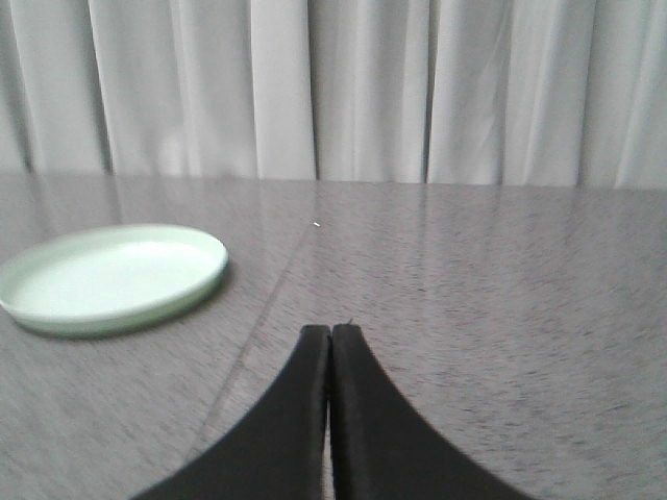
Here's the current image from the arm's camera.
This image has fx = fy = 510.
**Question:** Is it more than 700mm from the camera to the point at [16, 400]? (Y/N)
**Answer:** N

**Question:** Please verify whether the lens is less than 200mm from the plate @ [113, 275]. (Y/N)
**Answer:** N

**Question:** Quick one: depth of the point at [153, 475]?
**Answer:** 225mm

